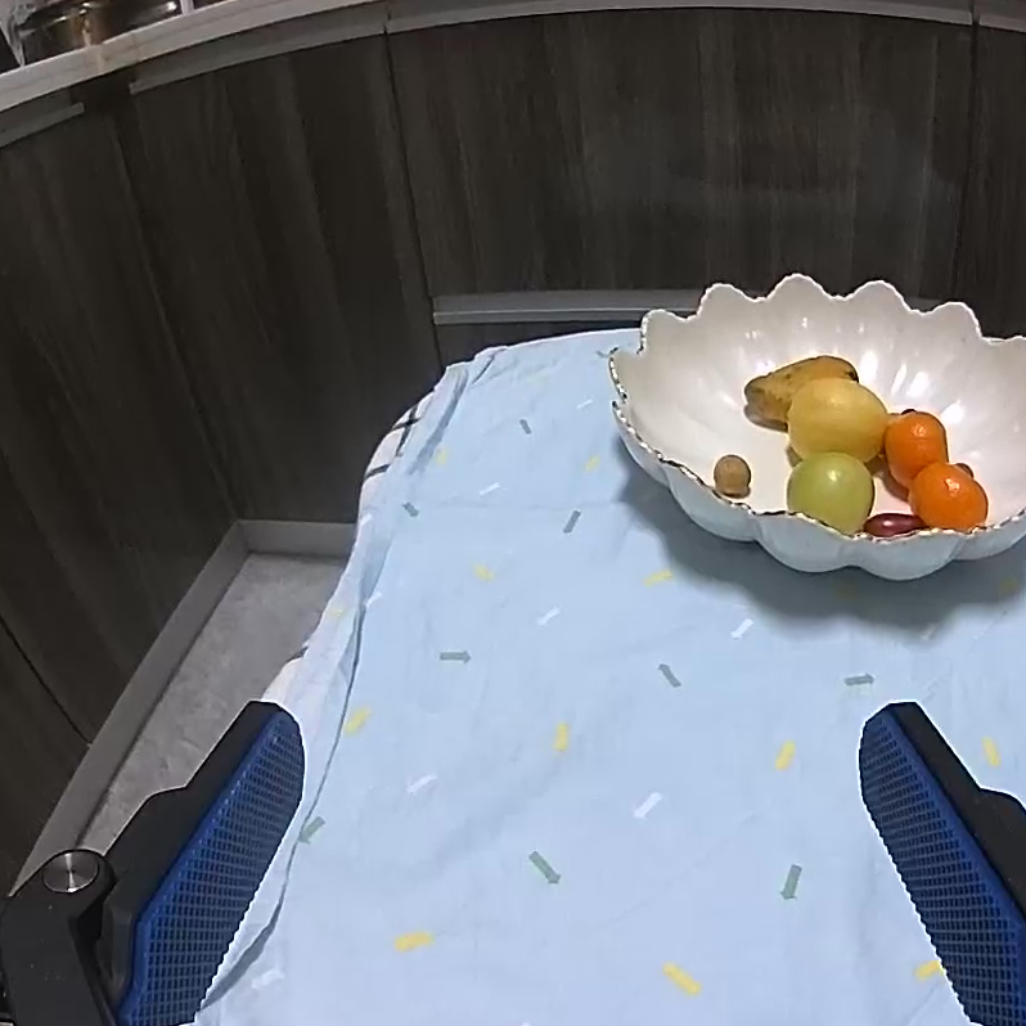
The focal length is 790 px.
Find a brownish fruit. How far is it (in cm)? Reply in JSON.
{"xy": [791, 386], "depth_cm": 48.5}
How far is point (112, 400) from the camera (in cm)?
83.4
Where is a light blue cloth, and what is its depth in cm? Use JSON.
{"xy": [656, 782], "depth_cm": 31.0}
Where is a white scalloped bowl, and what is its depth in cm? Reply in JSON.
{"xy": [977, 383], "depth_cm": 48.0}
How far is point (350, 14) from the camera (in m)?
0.67
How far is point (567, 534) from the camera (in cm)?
43.9
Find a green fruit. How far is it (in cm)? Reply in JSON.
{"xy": [829, 489], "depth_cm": 39.0}
